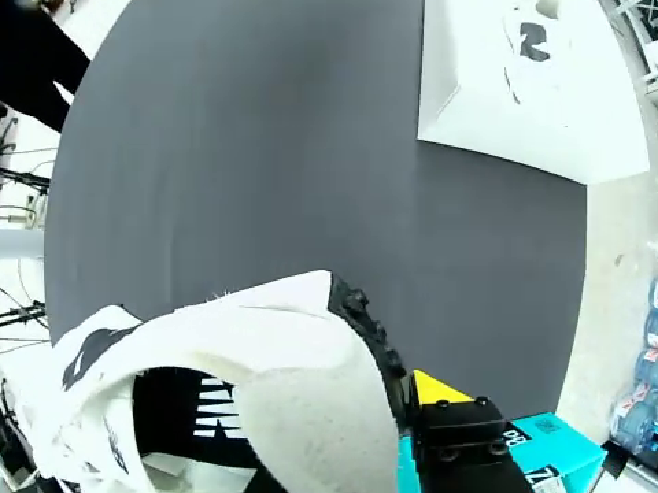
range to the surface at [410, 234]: 33.5 cm
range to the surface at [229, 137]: 34.0 cm
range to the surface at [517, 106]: 19.2 cm
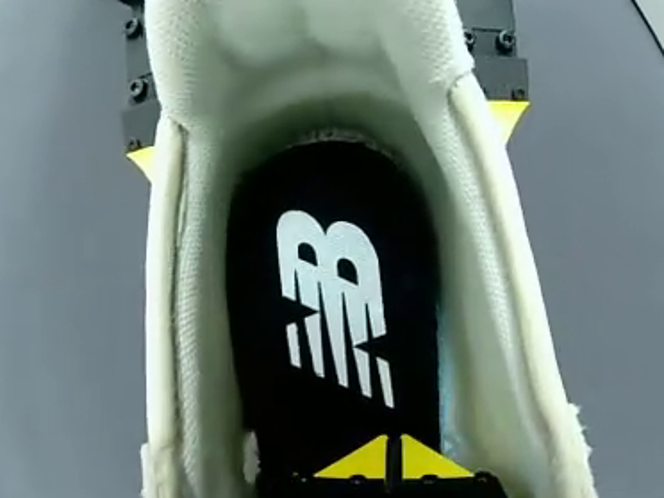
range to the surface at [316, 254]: 10.5 cm
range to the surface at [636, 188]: 13.6 cm
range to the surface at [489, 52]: 8.9 cm
